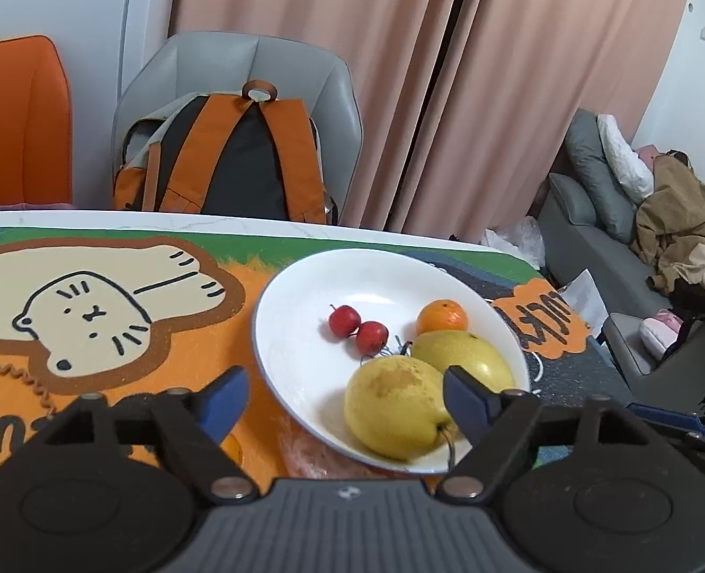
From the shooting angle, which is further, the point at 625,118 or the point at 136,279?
the point at 625,118

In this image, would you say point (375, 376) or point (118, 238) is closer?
point (375, 376)

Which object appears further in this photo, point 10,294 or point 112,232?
point 112,232

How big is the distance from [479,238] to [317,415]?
1.941 meters

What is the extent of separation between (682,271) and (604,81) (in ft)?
3.469

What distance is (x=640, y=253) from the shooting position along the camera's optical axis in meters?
1.584

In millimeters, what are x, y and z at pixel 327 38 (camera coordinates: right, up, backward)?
(-88, 879, -1199)

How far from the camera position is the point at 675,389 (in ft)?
2.405

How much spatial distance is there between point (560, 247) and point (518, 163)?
18.47 inches

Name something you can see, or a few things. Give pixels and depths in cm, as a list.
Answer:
- orange tangerine [442, 317]: 30.9 cm
- white plate [299, 296]: 30.3 cm

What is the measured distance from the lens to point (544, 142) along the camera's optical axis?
172.6cm

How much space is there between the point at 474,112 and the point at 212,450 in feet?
5.618

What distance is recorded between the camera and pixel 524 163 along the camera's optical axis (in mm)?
1783

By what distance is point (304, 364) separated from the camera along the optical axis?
0.896 ft

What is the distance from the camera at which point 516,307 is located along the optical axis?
421 millimetres

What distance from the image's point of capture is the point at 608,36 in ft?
4.453

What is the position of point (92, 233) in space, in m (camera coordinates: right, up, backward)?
(-0.263, 0.052, -0.334)

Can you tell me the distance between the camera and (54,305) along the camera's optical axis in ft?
0.839
